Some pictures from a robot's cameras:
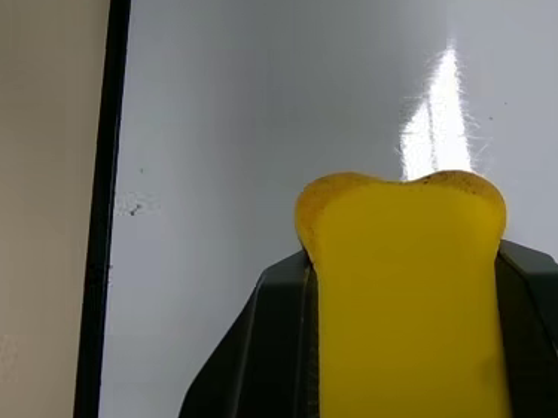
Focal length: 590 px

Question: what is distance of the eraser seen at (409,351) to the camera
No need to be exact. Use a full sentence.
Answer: The camera's distance to the eraser seen at (409,351) comes out to 8 centimetres.

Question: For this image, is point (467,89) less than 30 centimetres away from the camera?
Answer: yes

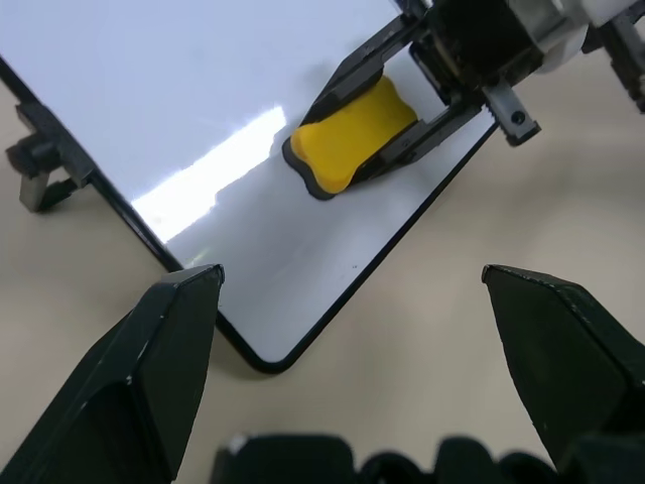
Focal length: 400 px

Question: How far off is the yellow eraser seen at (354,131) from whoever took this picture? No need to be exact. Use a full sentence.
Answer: The camera depth at the yellow eraser seen at (354,131) is 18 centimetres.

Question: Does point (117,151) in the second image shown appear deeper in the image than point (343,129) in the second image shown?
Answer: no

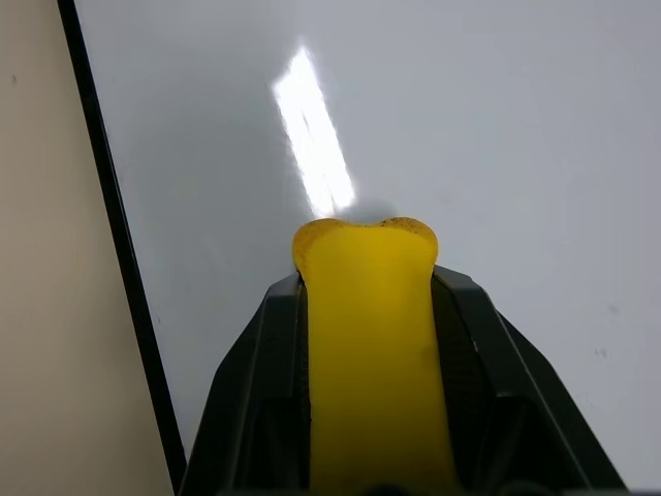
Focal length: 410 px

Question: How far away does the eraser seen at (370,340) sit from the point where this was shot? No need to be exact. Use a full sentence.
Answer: From the viewpoint of this photo, the eraser seen at (370,340) is 8 centimetres away.

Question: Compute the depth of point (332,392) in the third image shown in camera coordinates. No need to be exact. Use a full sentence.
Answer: From where the picture was taken, point (332,392) in the third image shown is about 7 centimetres away.

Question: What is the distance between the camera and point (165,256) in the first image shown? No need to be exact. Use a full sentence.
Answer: The estimated depth of point (165,256) in the first image shown from the camera is 12 centimetres.

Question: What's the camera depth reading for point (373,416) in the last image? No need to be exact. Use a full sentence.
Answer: The estimated depth of point (373,416) in the last image from the camera is 7 centimetres.

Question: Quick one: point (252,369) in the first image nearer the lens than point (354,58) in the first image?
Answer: yes

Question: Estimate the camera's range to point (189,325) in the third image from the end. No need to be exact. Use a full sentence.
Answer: The camera sees point (189,325) in the third image from the end at a depth of 11 centimetres.

